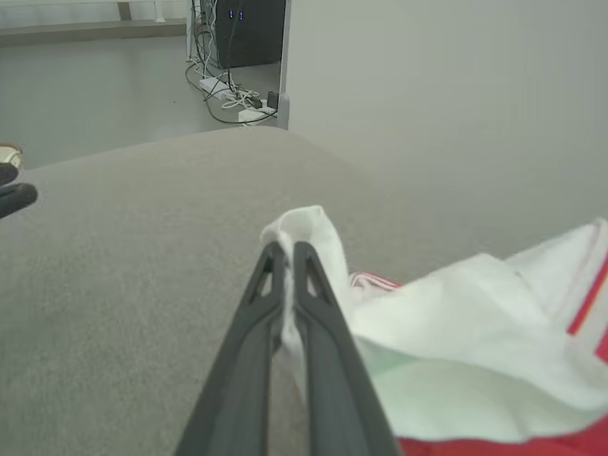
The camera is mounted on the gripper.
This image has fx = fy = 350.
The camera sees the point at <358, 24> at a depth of 694 millimetres.
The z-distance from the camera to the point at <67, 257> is 239 millimetres.
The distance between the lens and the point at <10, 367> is 176 millimetres.
